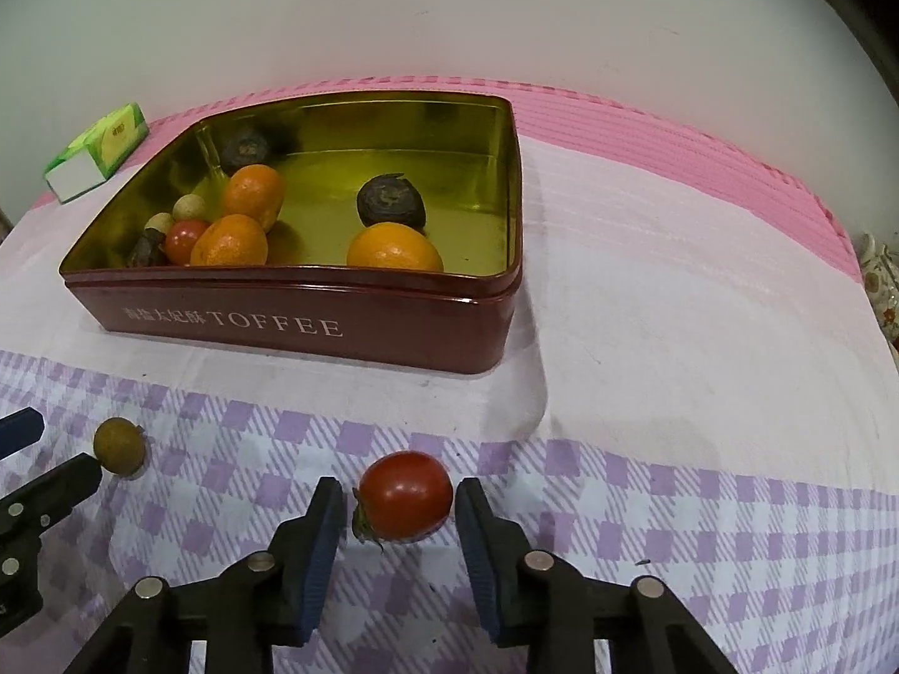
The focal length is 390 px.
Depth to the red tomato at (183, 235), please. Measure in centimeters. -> 17.4cm
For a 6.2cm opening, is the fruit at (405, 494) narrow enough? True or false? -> true
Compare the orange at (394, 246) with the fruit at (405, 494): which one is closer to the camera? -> the fruit
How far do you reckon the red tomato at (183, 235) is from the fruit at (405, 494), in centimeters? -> 17.8cm
